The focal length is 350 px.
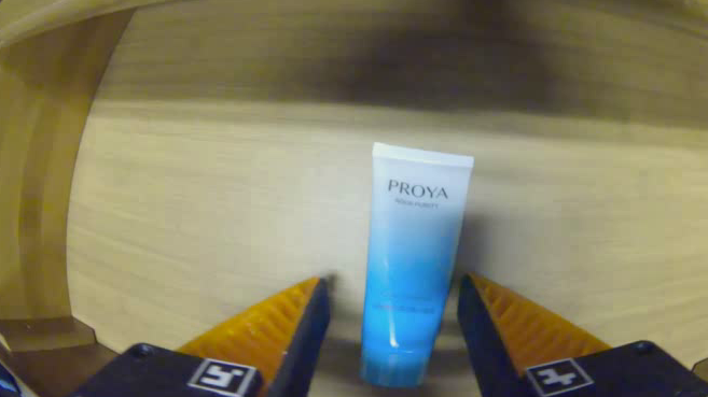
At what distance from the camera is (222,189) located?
0.173m

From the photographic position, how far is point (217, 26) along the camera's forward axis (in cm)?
18.8

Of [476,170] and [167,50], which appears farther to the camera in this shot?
[167,50]

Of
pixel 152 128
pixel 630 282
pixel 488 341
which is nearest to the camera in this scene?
pixel 488 341

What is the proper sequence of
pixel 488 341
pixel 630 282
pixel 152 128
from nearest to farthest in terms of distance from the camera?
pixel 488 341 < pixel 630 282 < pixel 152 128

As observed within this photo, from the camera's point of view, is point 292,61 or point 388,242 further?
point 292,61

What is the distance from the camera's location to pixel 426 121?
0.161m

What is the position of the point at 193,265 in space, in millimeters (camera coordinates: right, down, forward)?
(-87, 44, 171)

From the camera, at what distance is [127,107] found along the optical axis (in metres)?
0.192

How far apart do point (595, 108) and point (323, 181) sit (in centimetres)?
15.0

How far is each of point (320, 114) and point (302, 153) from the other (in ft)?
0.080

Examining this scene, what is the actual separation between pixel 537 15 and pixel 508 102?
74 mm

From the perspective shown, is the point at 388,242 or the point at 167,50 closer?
the point at 388,242

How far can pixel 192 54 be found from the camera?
0.617ft

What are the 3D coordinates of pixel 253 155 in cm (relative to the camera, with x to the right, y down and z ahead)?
(-5.2, -2.4, 17.2)

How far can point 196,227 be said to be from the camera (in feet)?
0.568

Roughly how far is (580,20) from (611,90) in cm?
5.7

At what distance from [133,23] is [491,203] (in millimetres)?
301

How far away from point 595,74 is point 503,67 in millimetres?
58

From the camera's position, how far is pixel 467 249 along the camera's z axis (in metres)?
0.152

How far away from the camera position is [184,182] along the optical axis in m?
0.177

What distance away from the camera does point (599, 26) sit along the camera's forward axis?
0.148m

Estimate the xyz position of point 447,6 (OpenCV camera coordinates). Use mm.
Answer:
(52, -125, 165)
